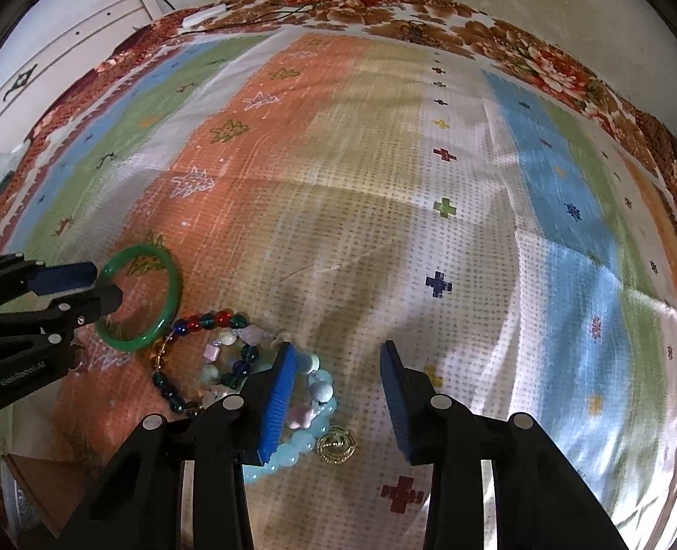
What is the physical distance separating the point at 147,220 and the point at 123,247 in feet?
0.09

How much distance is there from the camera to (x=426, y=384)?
8.5 centimetres

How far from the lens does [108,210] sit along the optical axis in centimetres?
17.4

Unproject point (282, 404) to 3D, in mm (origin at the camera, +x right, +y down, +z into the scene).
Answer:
(-20, 45, 88)

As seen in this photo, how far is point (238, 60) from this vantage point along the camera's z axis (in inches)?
12.05

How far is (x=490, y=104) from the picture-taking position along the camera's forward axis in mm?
266

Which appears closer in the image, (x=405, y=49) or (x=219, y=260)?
(x=219, y=260)

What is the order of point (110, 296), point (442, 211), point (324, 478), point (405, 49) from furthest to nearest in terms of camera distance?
1. point (405, 49)
2. point (442, 211)
3. point (110, 296)
4. point (324, 478)

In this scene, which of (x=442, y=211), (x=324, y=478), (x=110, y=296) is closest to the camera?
(x=324, y=478)

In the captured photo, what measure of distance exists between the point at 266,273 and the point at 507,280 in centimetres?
14.6

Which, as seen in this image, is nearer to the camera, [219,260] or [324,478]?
[324,478]

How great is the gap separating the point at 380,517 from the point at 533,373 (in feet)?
0.38

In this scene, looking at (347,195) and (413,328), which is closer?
(413,328)

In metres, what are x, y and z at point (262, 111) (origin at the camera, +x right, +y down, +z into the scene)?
(-0.075, -0.161, 0.233)

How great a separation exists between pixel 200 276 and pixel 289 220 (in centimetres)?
6.5

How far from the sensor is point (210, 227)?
0.17m

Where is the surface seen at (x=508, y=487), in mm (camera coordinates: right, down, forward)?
(43, 53, 44)

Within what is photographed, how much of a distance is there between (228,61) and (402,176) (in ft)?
1.17

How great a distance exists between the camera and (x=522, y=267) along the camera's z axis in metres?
0.15

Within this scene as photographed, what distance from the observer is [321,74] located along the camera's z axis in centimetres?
27.2

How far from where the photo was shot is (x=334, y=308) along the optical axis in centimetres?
14.5

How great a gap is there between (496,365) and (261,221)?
6.47 inches

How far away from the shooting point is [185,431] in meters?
0.07
